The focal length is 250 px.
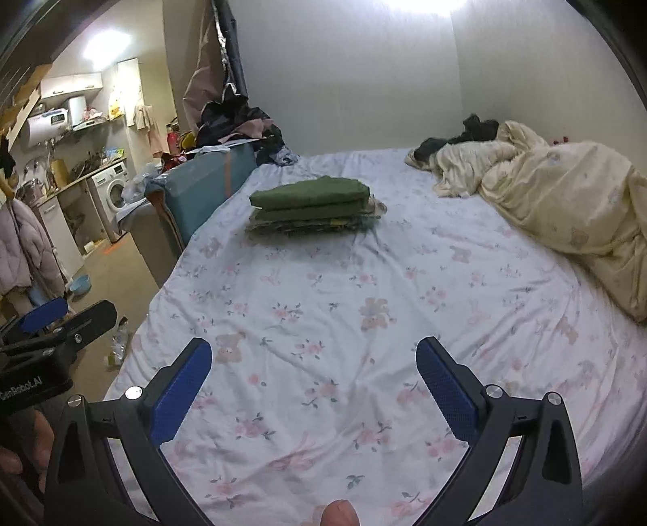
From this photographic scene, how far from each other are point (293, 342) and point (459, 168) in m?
0.86

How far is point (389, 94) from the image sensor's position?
51.83 inches

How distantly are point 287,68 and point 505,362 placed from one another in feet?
5.92

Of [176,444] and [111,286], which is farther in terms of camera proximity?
[111,286]

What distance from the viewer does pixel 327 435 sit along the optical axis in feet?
0.78

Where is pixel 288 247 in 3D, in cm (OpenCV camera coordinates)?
(-6.1, -5.2, 58.9)

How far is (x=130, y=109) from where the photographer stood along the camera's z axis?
1.88m

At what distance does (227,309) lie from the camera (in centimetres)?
43.3

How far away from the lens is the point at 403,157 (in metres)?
1.29

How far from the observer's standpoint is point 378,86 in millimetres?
1289

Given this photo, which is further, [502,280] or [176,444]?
[502,280]

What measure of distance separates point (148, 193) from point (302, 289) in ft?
1.49

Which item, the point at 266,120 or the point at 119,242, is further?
the point at 119,242

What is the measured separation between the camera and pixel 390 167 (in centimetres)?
111.5

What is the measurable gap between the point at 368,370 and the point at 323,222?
1.231 feet

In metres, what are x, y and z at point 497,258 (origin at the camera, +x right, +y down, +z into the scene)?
(0.408, -0.024, 0.445)

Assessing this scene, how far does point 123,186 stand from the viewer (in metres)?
2.12
